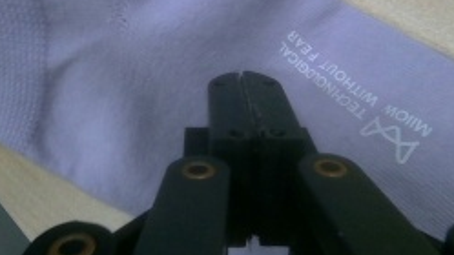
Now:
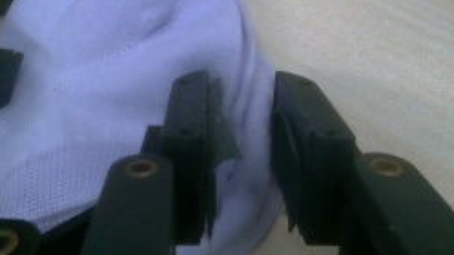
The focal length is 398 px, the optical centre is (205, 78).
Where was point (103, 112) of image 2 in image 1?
hidden
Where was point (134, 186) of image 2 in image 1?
on the gripper
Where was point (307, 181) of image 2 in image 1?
on the gripper
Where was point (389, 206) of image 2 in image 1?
on the gripper
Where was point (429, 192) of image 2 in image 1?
on the gripper
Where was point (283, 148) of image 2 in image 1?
on the gripper
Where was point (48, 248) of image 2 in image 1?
on the gripper
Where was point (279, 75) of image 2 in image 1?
on the gripper
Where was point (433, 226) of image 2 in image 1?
on the gripper
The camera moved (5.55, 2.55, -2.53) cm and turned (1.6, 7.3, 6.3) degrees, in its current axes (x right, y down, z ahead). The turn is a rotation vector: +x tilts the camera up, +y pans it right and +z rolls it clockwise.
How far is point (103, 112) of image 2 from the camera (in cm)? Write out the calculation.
Match in image 1: hidden, so can't triangulate
Depth by eye ≈ 9.7 cm
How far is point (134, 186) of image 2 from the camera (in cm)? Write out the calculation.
Match in image 1: it moves with the camera, so can't triangulate
Depth by eye ≈ 6.2 cm
